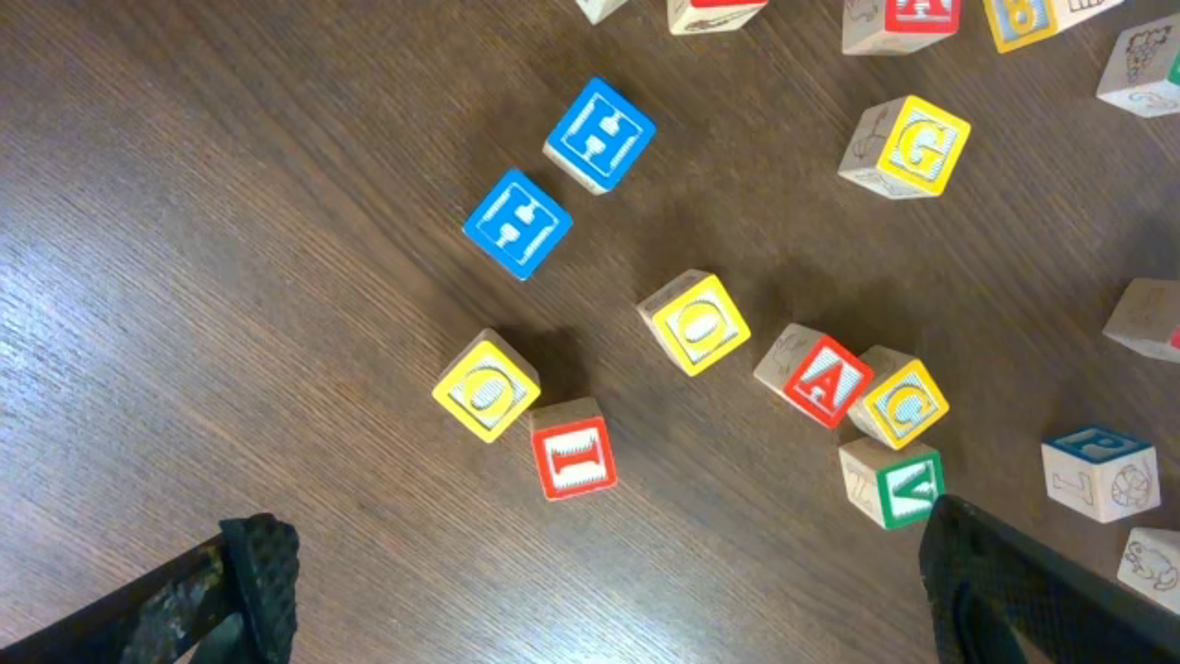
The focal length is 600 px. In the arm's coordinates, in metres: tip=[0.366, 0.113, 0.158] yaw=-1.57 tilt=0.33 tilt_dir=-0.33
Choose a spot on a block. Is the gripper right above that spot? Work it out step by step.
Block: pixel (485, 390)
Spot straight below the gripper: (544, 356)
Offset right in the image ≈ -0.023 m
Offset up in the image ≈ -0.007 m
Image right, in the arm's axes = (cos(yaw), sin(yaw)) = (cos(-1.57), sin(-1.57)) = (0.001, -1.000)
Image up, in the arm's axes = (-sin(yaw), cos(yaw)) = (1.000, 0.001)
Move = offset right * image right + offset up * image up = -0.023 * (0.001, -1.000) + (-0.007) * (1.000, 0.001) = (-0.007, 0.023) m
New position = tip + move = (0.366, 0.113) + (-0.007, 0.023) = (0.359, 0.136) m
Distance to move = sqrt((-0.007)^2 + 0.023^2) = 0.024 m
Lined up (within 0.02 m)? 0.024 >= 0.02, so no
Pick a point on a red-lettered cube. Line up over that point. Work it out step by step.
Red-lettered cube: pixel (572, 439)
Spot straight below the gripper: (544, 356)
Offset right in the image ≈ 0.010 m
Offset up in the image ≈ -0.028 m
Image right, in the arm's axes = (cos(yaw), sin(yaw)) = (cos(-1.57), sin(-1.57)) = (0.001, -1.000)
Image up, in the arm's axes = (-sin(yaw), cos(yaw)) = (1.000, 0.001)
Move = offset right * image right + offset up * image up = 0.010 * (0.001, -1.000) + (-0.028) * (1.000, 0.001) = (-0.028, -0.010) m
New position = tip + move = (0.366, 0.113) + (-0.028, -0.010) = (0.338, 0.103) m
Distance to move = sqrt((-0.028)^2 + (-0.010)^2) = 0.030 m
Lined up before the move (within 0.02 m)? 0.030 >= 0.02, so no
